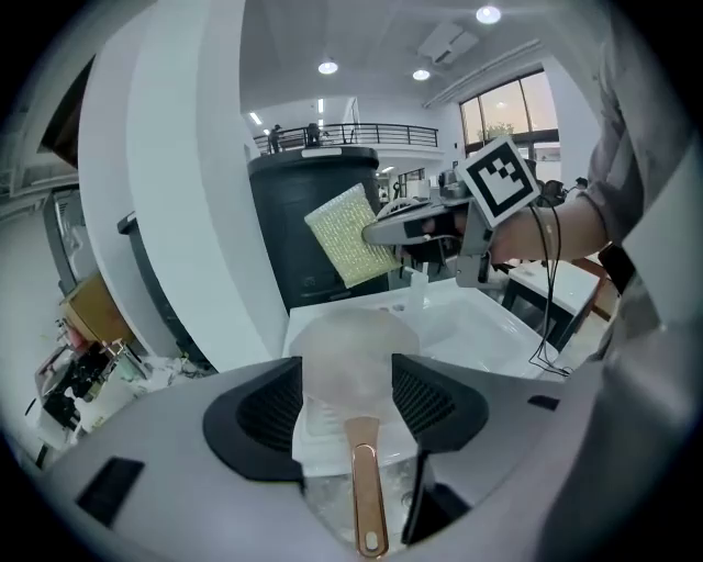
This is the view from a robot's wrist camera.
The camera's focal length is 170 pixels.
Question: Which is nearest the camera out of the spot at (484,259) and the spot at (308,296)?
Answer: the spot at (484,259)

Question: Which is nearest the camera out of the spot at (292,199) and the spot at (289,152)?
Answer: the spot at (289,152)

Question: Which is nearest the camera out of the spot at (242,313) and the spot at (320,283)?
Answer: the spot at (242,313)

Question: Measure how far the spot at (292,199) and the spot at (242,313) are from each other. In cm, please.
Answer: roughly 40.7 cm

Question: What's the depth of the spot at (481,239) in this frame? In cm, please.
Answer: roughly 13.3 cm

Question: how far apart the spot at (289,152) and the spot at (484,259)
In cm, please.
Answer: roughly 56.0 cm

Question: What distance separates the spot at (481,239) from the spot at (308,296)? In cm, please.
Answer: roughly 64.3 cm

